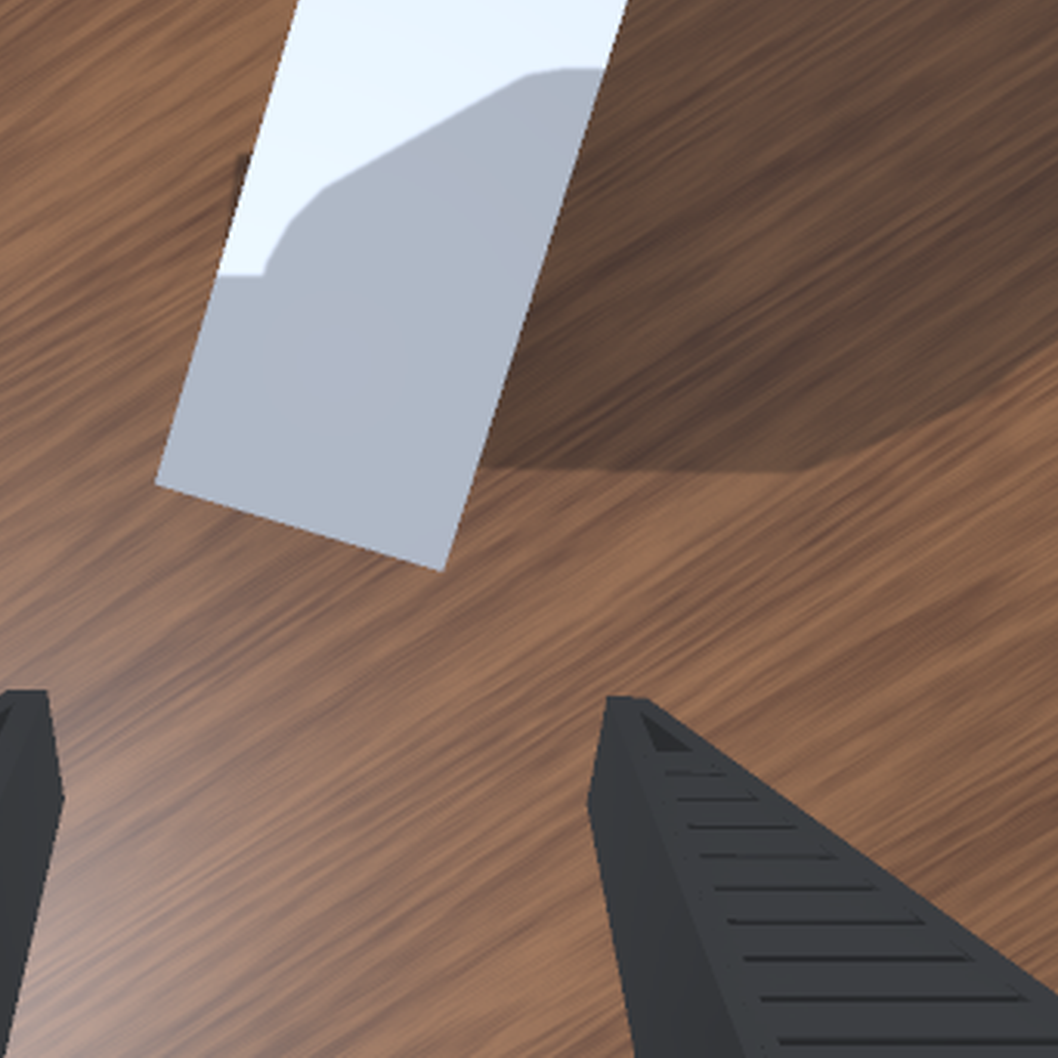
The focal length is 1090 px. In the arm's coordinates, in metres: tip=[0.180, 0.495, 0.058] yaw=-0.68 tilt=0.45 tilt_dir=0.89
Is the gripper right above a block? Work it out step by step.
Block: pixel (391, 224)
Spot straight below the gripper: (330, 608)
Error right in the picture ≈ 0.007 m
Error up in the picture ≈ 0.061 m
Picture right, in the arm's axes = (cos(yaw), sin(yaw)) = (cos(-0.68), sin(-0.68)) = (0.778, -0.629)
Picture up, in the arm's axes = (-sin(yaw), cos(yaw)) = (0.629, 0.778)
Move = error right · picture right + error up · picture up = 0.007 · (0.778, -0.629) + 0.061 · (0.629, 0.778) = (0.044, 0.043) m
Target = tip + move = (0.180, 0.495) + (0.044, 0.043) = (0.224, 0.538) m
Distance to move = √(0.044² + 0.043²) = 0.062 m
Lined up (within 0.02 m)? 0.062 ≥ 0.02, so no
